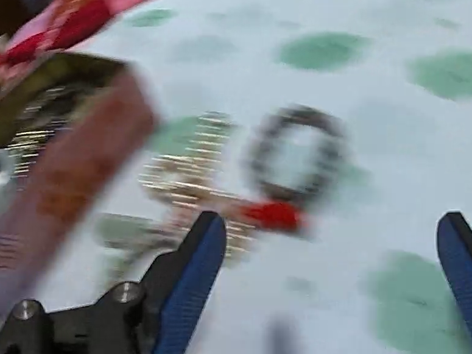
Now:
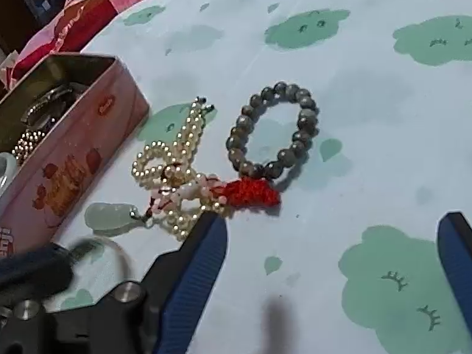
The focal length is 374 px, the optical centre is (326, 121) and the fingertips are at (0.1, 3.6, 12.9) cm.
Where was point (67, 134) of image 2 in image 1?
[73, 138]
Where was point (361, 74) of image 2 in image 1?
[379, 102]
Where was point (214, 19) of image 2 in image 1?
[225, 31]
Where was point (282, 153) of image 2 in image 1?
[303, 177]
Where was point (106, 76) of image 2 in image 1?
[115, 81]
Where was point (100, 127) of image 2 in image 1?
[108, 134]
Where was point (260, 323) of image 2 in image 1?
[274, 339]
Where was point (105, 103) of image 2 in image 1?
[113, 109]
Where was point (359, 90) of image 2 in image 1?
[377, 119]
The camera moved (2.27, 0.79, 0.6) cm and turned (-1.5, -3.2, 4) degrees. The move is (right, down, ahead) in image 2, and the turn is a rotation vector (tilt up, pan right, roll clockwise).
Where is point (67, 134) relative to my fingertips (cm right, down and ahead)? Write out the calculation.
Same point in image 1: (73, 138)
Lens distortion: too large to triangulate
Depth ≈ 20.1 cm
Right of the camera ≈ -16.9 cm
Down from the camera ≈ 0.8 cm
Offset = (right, down, depth) − fingertips = (-16.9, 0.8, 20.1) − (0.1, 3.6, 12.9) = (-17.0, -2.8, 7.2) cm
Between the fingers? no
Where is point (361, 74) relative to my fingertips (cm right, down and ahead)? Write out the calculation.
Same point in image 1: (379, 102)
Lens distortion: small
Without the rotation = (379, 102) rotated by (1.5, 3.2, -4) degrees = (399, 88)
Disparity in x = 399 − 361 = 38 px
Pixels from centre = 399 − 326 = 73 px
Depth = (focal length × move right − pixels from centre × move ahead) / disparity = (374 × 2.27 − 73 × 0.6) / 38 = (848.98 − 43.8) / 38 = 805.18 / 38 = 21.2 cm
Right of the camera = (x − centre x) × depth / focal length = (361 − 326) × 21.2 / 374 = 2.0 cm
Down from the camera = (y − centre y) × depth / focal length = (74 − 121) × 21.2 / 374 = -2.7 cm
Offset = (right, down, depth) − fingertips = (2.0, -2.7, 21.2) − (0.1, 3.6, 12.9) = (1.9, -6.3, 8.3) cm
Between the fingers? no
